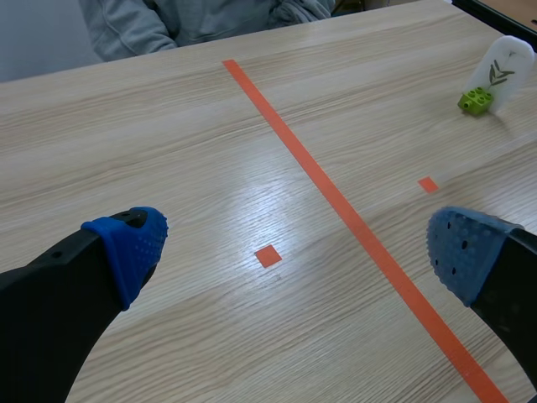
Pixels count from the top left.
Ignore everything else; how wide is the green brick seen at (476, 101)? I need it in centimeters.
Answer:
~4 centimeters.
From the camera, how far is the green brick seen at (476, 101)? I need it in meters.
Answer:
~0.44 meters.
